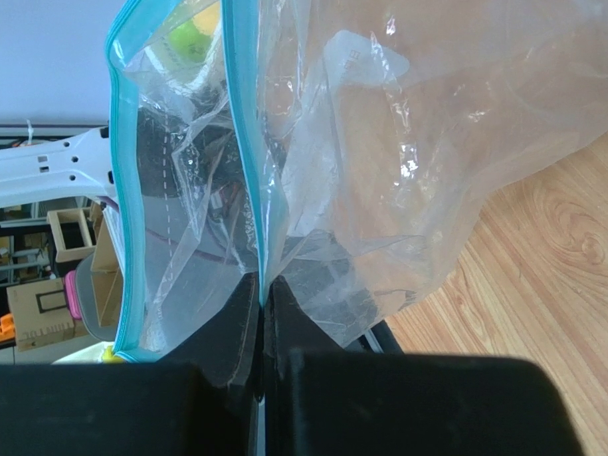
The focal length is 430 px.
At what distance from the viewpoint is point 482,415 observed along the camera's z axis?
0.106 ft

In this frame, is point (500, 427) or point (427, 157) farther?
point (427, 157)

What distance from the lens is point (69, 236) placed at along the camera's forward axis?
3.708m

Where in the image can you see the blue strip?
(250, 171)

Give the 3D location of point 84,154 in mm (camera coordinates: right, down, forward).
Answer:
(-219, -73, 406)

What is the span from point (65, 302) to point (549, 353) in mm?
3898

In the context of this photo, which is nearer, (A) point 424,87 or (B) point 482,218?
(A) point 424,87

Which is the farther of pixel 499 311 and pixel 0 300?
pixel 0 300

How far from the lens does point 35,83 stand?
0.638m

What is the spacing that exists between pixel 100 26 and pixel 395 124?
0.565 m

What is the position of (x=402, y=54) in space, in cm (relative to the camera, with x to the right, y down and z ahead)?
(5.9, -10.6, 26.7)

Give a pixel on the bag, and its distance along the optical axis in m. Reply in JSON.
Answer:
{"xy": [402, 141], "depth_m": 0.268}

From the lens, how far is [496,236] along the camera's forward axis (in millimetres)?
300

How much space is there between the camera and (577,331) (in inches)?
10.62

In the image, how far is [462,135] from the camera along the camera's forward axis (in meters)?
0.263

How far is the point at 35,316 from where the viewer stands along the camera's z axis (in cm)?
329.6

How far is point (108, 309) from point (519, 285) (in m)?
1.191

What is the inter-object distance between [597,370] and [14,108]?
799mm

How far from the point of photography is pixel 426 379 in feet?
0.111
